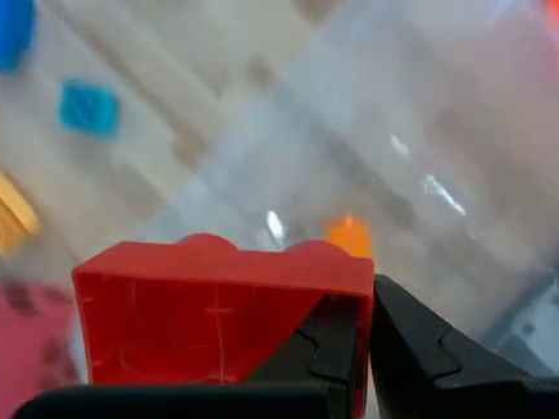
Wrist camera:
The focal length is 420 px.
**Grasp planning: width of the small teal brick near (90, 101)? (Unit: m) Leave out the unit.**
0.040

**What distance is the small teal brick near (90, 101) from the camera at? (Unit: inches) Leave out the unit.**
11.9

